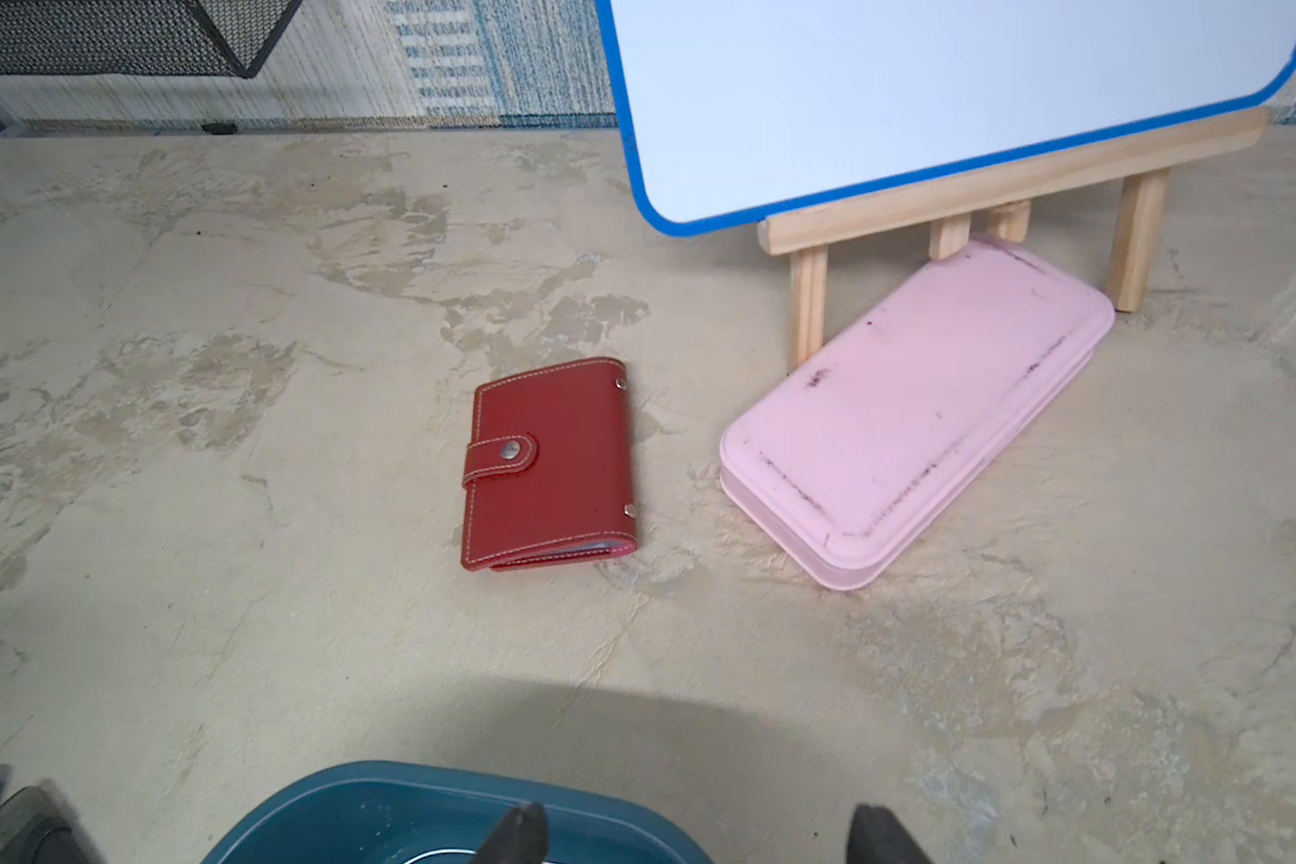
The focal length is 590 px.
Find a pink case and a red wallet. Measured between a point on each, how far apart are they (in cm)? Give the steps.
Pink case: pixel (878, 430), depth ≈ 26.5 cm
Red wallet: pixel (550, 496), depth ≈ 27.8 cm
Difference in the image plane ≈ 15.2 cm
Depth difference = 27.8 - 26.5 = 1.3 cm
Distance = sqrt(difference in the image plane^2 + depth difference^2) = sqrt(15.2^2 + 1.3^2) = 15.3 cm
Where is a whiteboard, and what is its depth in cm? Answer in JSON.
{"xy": [790, 97], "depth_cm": 23.9}
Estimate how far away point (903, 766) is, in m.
0.226
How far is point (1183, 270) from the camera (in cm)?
34.1
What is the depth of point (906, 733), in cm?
23.2
